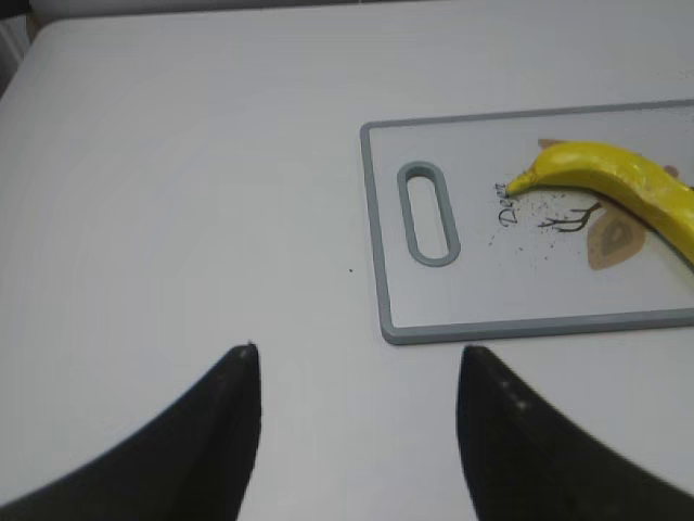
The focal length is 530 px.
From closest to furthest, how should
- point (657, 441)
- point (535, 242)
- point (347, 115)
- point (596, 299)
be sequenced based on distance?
point (657, 441)
point (596, 299)
point (535, 242)
point (347, 115)

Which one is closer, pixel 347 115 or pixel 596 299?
pixel 596 299

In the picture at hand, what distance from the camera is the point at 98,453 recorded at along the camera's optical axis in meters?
0.330

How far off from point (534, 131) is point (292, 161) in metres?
0.219

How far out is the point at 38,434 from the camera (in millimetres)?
338

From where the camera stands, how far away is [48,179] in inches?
18.59

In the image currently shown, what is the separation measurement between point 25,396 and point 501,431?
0.361 m

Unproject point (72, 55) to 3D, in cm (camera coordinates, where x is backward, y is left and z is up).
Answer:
(-58.3, 30.2, 20.5)

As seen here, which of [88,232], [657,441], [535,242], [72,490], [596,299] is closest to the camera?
[72,490]

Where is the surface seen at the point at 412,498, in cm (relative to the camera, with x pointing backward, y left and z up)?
(-31.0, -3.6, -14.7)

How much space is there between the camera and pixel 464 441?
11.3cm

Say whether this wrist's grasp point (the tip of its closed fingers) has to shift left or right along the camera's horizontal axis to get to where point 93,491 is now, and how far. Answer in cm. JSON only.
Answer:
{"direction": "left", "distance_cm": 3.3}

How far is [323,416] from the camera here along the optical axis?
339 mm

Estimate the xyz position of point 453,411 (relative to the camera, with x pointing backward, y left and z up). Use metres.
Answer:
(-0.339, -0.065, -0.106)

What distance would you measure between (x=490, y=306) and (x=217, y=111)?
0.322 m

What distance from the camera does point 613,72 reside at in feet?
1.762

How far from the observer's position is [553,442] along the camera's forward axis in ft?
0.263

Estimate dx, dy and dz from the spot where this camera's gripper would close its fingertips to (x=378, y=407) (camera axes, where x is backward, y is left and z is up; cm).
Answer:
(-22.2, -1.6, -7.2)

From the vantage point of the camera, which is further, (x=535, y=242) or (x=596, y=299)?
(x=535, y=242)

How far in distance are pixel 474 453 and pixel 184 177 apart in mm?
413

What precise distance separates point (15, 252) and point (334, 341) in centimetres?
26.6

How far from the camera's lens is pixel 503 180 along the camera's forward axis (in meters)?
0.447

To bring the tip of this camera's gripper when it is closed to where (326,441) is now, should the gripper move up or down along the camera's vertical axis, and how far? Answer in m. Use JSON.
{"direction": "down", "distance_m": 0.089}

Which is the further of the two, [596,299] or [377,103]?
[377,103]

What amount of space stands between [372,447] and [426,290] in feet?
0.382

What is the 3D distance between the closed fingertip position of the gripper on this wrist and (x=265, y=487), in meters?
0.231

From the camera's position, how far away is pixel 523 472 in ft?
0.268
